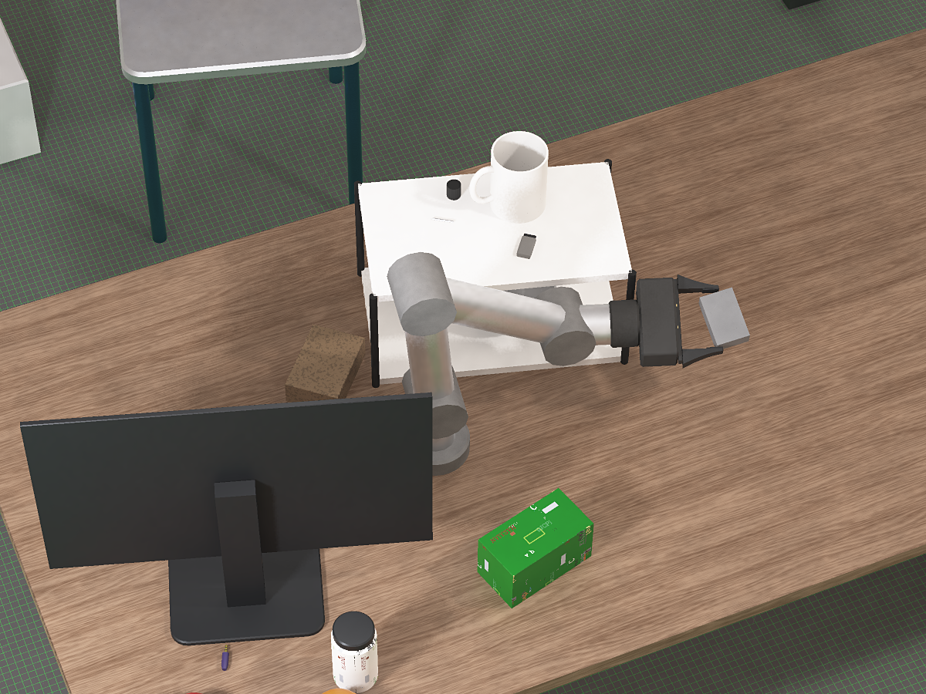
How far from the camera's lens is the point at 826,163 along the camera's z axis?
4264mm

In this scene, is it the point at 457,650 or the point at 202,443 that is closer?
the point at 202,443

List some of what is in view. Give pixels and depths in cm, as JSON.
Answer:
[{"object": "monitor", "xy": [235, 501], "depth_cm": 350.0}]

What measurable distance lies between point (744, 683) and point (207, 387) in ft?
3.512

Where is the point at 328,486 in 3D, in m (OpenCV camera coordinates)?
(-0.184, 0.191, 3.538)

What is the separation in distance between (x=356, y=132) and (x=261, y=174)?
0.344 m

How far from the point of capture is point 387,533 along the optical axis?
3.640 meters

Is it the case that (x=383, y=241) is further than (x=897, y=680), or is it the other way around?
(x=897, y=680)

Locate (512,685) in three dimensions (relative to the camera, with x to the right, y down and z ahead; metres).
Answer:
(0.069, 0.477, 3.633)

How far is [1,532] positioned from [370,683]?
1.145m

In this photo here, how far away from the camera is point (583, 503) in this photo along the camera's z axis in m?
3.830

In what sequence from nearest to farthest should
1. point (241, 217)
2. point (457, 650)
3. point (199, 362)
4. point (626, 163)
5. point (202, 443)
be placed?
point (202, 443), point (457, 650), point (199, 362), point (626, 163), point (241, 217)

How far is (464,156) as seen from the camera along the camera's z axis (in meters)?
5.095

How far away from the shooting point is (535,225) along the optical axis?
12.764 feet

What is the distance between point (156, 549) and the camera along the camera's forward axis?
11.864ft

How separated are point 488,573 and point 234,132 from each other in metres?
1.674

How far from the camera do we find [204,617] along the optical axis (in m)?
3.689

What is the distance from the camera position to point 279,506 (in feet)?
11.693
